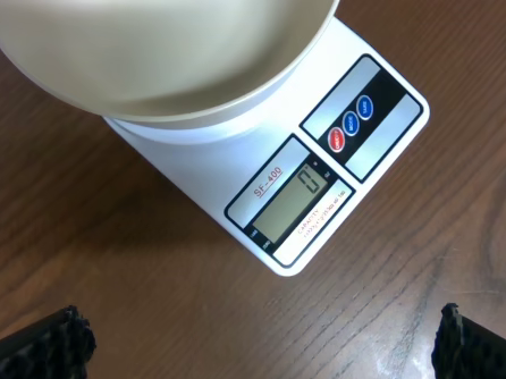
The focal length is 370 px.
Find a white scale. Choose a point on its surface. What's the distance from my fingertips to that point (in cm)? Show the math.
Where the fingertips would meet: at (263, 334), depth ≈ 9.5 cm
White scale: at (279, 169), depth ≈ 23.4 cm
Ahead = object depth - fingertip depth = 23.4 - 9.5 = 13.9 cm
Right of the fingertips ≈ 0.9 cm
Down from the fingertips ≈ -5.6 cm
Distance = √(ahead² + right² + down²) = √(13.9² + 0.9² + (-5.6)²) = 15.0 cm
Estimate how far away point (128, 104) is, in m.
0.207
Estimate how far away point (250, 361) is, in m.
0.240
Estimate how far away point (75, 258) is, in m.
0.246
